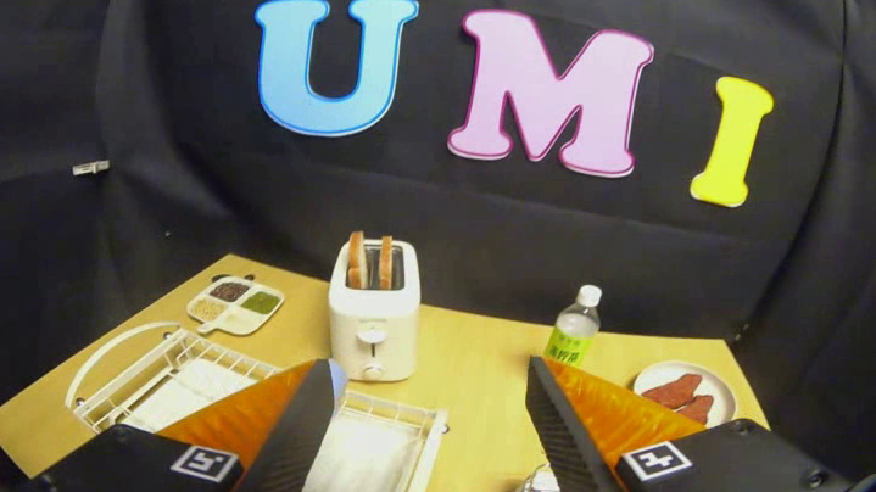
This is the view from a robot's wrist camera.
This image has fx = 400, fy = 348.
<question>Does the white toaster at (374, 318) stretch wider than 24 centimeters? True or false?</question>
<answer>False.</answer>
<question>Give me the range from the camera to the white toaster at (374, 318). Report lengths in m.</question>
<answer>Around 0.46 meters.</answer>
